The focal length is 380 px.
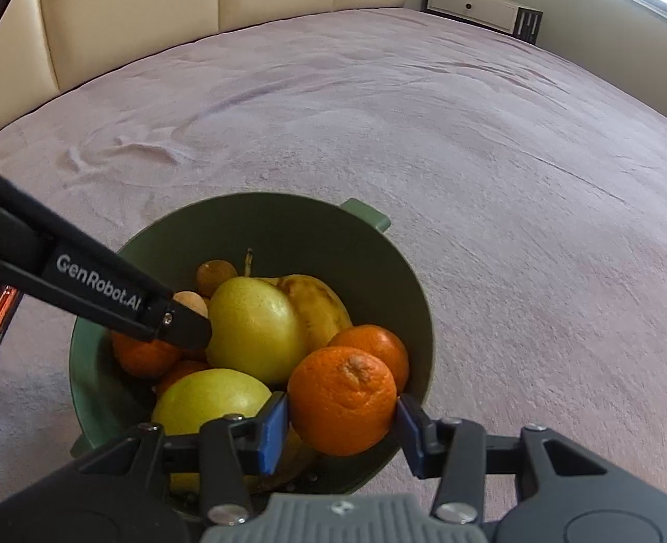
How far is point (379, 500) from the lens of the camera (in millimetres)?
57

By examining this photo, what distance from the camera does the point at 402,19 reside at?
111.6 cm

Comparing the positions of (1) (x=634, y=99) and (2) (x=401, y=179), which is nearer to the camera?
(2) (x=401, y=179)

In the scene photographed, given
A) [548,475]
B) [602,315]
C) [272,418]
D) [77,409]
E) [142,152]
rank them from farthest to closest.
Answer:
[142,152] > [602,315] > [77,409] > [272,418] > [548,475]

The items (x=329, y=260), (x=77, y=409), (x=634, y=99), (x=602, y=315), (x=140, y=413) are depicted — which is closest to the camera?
(x=77, y=409)

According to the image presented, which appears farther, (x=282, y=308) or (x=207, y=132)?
(x=207, y=132)

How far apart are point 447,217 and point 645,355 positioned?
234mm

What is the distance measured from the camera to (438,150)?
18.15 inches

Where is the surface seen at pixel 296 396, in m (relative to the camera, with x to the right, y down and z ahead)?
(-0.013, 0.044, 0.134)

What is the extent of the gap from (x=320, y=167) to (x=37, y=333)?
0.33 metres

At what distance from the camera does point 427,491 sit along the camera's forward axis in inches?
7.80

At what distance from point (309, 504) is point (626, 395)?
0.30 metres

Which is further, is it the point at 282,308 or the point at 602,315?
the point at 602,315

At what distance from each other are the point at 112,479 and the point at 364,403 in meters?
0.09

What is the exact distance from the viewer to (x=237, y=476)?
0.07m

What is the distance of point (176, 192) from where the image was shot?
37.9 cm

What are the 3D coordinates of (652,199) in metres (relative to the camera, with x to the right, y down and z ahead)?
(0.495, -0.128, 0.450)

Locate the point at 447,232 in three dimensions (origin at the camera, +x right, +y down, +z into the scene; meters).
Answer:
(0.105, -0.037, 0.352)

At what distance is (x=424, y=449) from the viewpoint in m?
0.09

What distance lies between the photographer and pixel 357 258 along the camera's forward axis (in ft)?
0.80

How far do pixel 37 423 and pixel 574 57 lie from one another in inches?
91.21

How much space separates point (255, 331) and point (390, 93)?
52.5 centimetres

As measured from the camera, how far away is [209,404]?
15.8 centimetres
